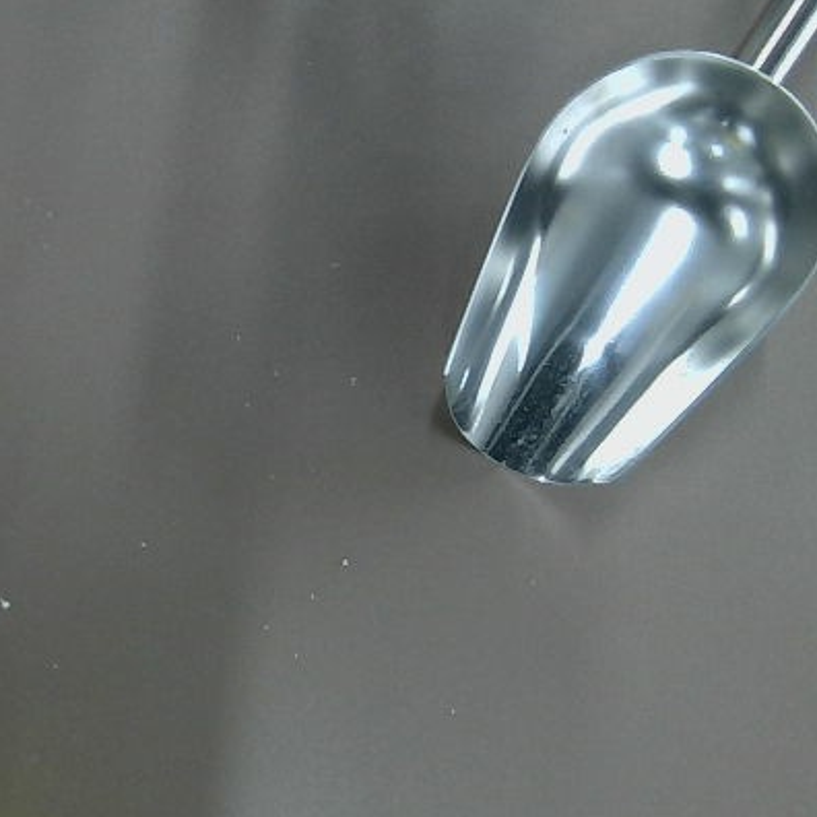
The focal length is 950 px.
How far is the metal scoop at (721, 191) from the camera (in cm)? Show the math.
Real size ≈ 9.1 cm
Endpoints: (605, 77), (810, 278)
Size in the image = √((810 - 605)² + (278 - 77)²) = 287 px
Depth = focal length × real size / size in the image = 950 × 9.1 / 287 = 30.1 cm
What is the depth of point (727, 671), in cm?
32.2
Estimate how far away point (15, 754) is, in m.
0.320
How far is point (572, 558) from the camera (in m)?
0.327
